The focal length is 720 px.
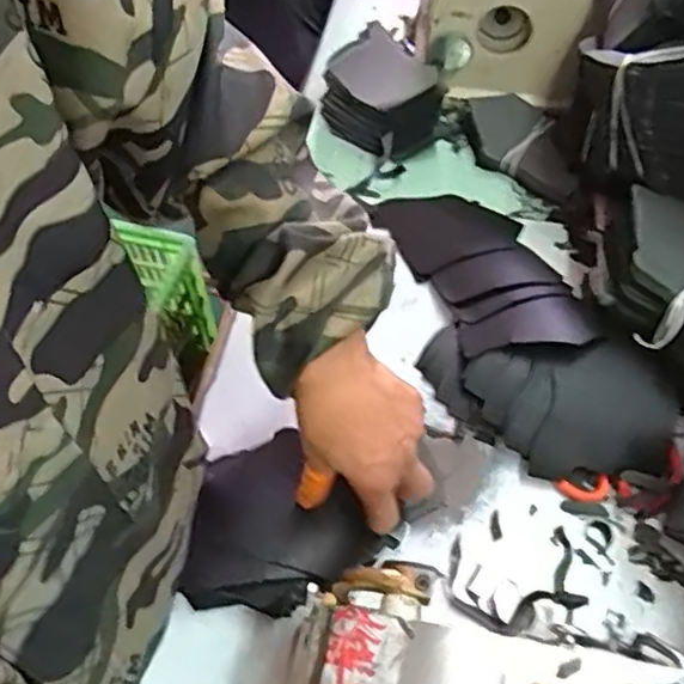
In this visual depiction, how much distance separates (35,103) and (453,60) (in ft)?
1.937

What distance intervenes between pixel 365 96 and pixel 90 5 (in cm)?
47.4

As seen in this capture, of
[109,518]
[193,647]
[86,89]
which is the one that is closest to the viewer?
[86,89]

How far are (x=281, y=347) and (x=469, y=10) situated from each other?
506 mm

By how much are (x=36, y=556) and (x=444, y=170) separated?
0.570 m

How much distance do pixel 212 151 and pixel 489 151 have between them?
43.9 centimetres

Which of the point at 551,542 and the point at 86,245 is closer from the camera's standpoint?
the point at 86,245

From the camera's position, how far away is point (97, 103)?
321 millimetres

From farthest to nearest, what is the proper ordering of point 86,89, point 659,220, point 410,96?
1. point 410,96
2. point 659,220
3. point 86,89

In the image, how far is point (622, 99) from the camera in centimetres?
58.8

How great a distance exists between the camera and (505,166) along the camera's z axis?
75.9cm

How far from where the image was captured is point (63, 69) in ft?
1.010

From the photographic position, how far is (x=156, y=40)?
0.319 m

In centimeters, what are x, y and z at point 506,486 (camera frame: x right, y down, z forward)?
(12.9, 11.3, 56.3)

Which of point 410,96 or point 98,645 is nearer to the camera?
point 98,645

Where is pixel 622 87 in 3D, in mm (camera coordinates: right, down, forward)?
(231, -209, 584)

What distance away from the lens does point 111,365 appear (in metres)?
0.370

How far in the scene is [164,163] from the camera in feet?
1.266

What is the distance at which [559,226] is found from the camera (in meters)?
0.707

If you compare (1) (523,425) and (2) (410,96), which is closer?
(1) (523,425)

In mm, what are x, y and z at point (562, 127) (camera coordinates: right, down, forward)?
(250, -243, 807)

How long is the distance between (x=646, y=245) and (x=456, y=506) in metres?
0.250

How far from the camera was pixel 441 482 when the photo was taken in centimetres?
56.5
